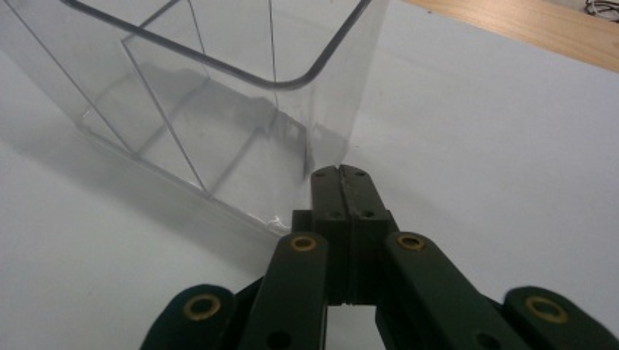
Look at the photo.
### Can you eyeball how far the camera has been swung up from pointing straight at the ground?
29 deg.

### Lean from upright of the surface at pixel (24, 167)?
90 deg.

